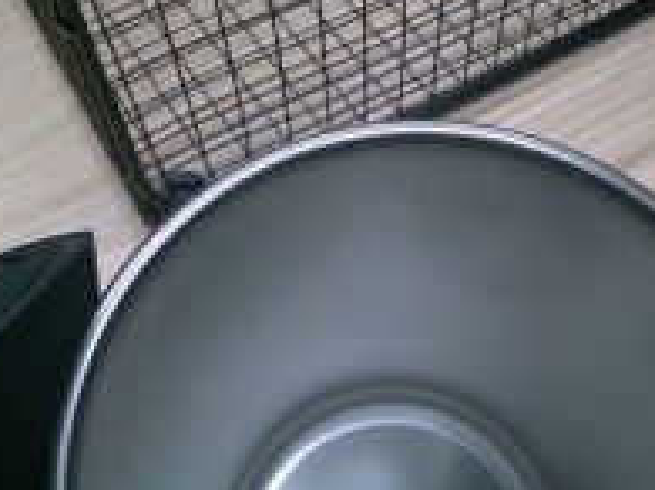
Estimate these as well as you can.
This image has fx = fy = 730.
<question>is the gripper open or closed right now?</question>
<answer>can't tell from this view</answer>
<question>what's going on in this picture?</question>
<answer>a big round grey object with a shiny rim fills most of the view, with a dark wire mesh item behind it on a pale wood-look surface and a black object at the left edge.</answer>
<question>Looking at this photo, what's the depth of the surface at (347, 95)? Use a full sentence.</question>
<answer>The camera is separated from the surface at (347, 95) by 25.5 cm.</answer>
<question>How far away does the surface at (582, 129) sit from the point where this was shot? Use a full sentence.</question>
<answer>From where the picture was taken, the surface at (582, 129) is about 24.5 cm away.</answer>
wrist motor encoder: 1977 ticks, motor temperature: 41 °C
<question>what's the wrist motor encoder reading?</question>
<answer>the wrist motor encoder reads 1977 ticks.</answer>
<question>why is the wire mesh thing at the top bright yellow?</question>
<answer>it isn't yellow, the wire mesh is dark, close to black.</answer>
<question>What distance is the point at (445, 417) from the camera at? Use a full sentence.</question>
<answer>Looking through the camera, the point at (445, 417) is about 12.2 cm away.</answer>
